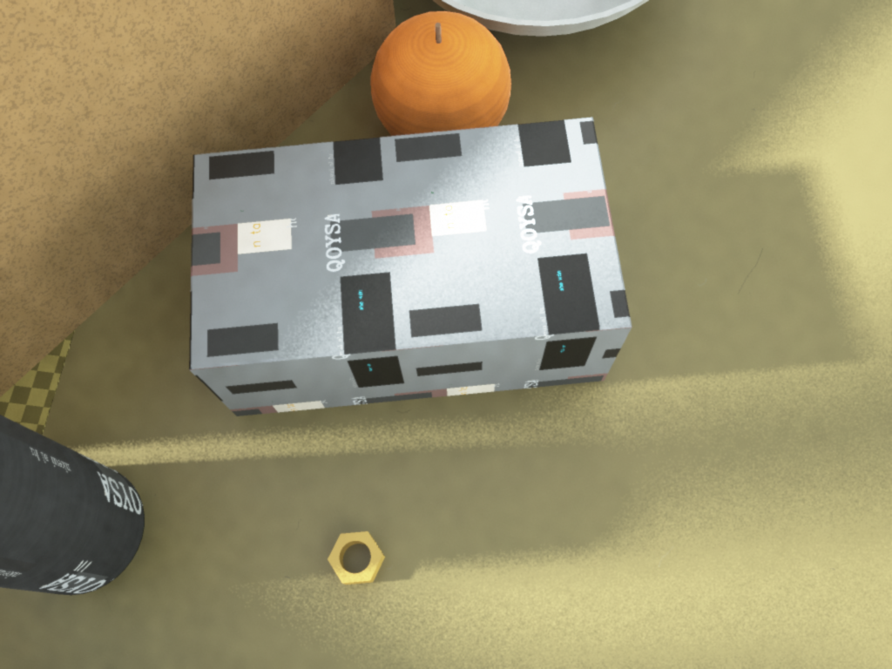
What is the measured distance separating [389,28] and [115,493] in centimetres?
26.1

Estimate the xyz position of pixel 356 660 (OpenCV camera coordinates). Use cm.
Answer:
(-3.5, 12.9, 32.5)

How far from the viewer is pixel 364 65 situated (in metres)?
0.424

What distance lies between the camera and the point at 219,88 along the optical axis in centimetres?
34.8

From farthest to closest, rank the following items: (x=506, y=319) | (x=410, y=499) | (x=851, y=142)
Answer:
1. (x=851, y=142)
2. (x=410, y=499)
3. (x=506, y=319)

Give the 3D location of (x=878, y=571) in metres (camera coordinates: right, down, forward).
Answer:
(0.175, 0.096, 0.332)

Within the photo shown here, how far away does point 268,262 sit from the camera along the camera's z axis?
31.2 cm

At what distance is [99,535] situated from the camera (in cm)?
30.2

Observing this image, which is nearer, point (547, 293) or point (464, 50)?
point (547, 293)

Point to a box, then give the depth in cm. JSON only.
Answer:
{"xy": [404, 267], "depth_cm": 31.0}

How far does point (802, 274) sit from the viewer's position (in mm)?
378

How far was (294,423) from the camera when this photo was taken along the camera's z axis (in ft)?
1.179

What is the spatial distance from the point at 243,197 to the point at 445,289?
89mm

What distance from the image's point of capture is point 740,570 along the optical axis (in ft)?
1.093

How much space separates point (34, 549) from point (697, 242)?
0.985ft

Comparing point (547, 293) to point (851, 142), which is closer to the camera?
point (547, 293)

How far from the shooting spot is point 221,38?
0.330m

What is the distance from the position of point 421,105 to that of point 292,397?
0.452 feet
